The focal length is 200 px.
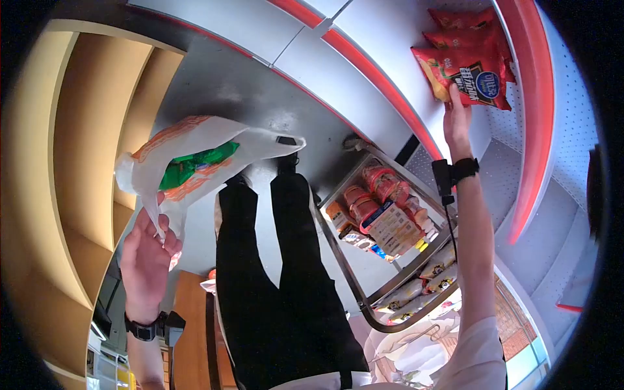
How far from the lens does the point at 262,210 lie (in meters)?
0.81

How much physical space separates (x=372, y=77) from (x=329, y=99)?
1.237 feet

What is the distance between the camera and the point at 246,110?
31.15 inches

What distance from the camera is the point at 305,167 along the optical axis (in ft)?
3.22

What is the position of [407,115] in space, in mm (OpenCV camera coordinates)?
(238, -175, 366)

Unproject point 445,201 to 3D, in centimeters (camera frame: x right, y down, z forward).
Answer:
(28.0, 1.2, 30.8)

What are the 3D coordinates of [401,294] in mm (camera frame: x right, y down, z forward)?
(308, 300, 491)

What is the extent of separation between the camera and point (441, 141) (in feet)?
1.32

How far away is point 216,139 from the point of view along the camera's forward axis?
427 mm

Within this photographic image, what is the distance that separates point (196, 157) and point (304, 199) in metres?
0.46

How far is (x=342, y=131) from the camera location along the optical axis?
96.3 centimetres

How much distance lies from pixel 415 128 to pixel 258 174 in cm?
76.3

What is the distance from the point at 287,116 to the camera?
33.60 inches

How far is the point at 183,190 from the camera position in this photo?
0.47m

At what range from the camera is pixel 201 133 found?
420mm

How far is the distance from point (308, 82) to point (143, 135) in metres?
0.74
